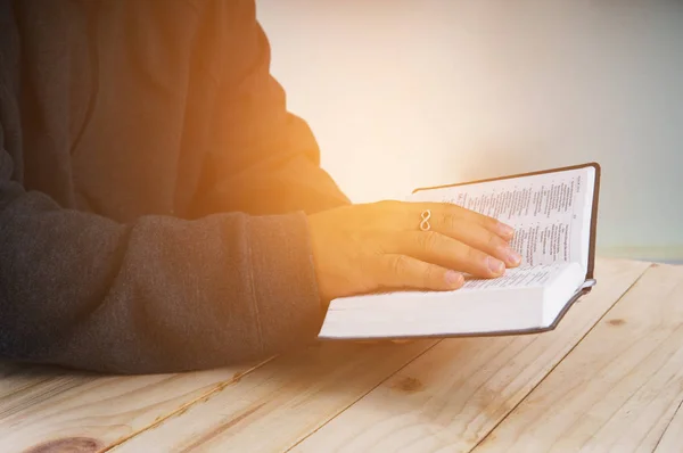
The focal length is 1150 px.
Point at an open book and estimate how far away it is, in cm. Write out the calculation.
Pixel: (512, 293)
Opposite edges: (321, 338), (597, 206)
Apparent span = √((597 − 321)² + (338 − 206)²) = 306 px
Real span ≈ 25.0 cm
Depth = focal length × real span / apparent span = 1150 × 25.0 / 306 = 94.0 cm
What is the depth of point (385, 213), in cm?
101.5
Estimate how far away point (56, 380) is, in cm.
99.1
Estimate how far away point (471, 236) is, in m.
0.987
